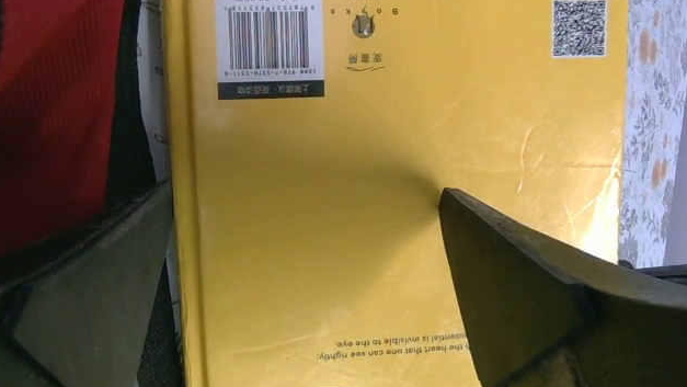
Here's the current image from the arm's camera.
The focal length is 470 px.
To place the red fabric at column 3, row 184 at the yellow book, would a person move it down or up in the picture? -> Up
Need to move the gripper toward the yellow book — which way sideways should it go? -> Right
Should the gripper move right or left so that it ends up farther from the red fabric at column 3, row 184? -> Right
